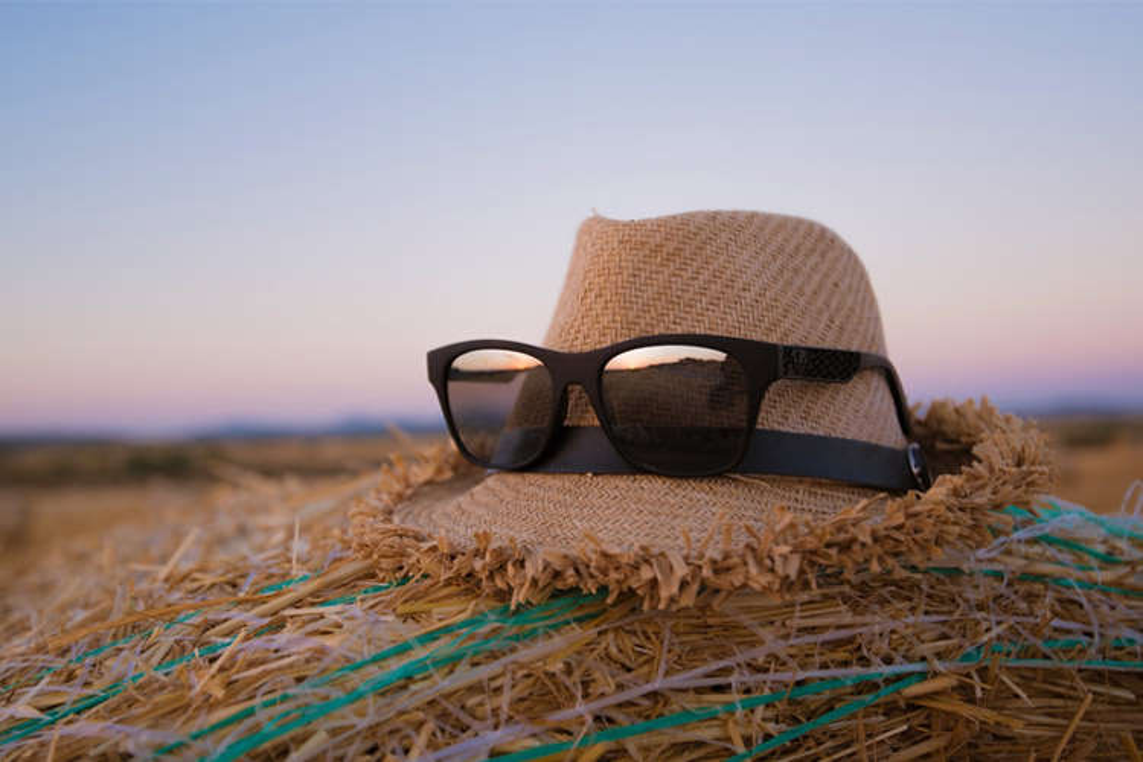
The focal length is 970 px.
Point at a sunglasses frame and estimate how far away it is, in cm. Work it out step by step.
Pixel: (593, 375)
Endpoints: (438, 393), (895, 371)
Size in the image = sqrt((895 - 438)^2 + (393 - 371)^2) = 458 px
True size ≈ 18.0 cm
Distance = focal length * true size / size in the image = 970 * 18.0 / 458 = 38.1 cm
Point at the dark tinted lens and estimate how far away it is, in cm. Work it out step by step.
Pixel: (677, 407)
Endpoints: (604, 378), (749, 435)
Size in the image = sqrt((749 - 604)^2 + (435 - 378)^2) = 156 px
True size ≈ 6.1 cm
Distance = focal length * true size / size in the image = 970 * 6.1 / 156 = 37.9 cm
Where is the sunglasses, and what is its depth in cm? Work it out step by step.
Pixel: (657, 407)
Endpoints: (438, 393), (909, 425)
Size in the image = sqrt((909 - 438)^2 + (425 - 393)^2) = 472 px
True size ≈ 18.6 cm
Distance = focal length * true size / size in the image = 970 * 18.6 / 472 = 38.2 cm
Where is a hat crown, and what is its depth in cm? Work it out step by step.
Pixel: (733, 304)
Endpoints: (572, 255), (883, 352)
Size in the image = sqrt((883 - 572)^2 + (352 - 255)^2) = 326 px
True size ≈ 13.6 cm
Distance = focal length * true size / size in the image = 970 * 13.6 / 326 = 40.5 cm
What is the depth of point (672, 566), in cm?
30.9
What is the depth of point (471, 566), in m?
0.334
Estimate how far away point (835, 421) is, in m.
0.393
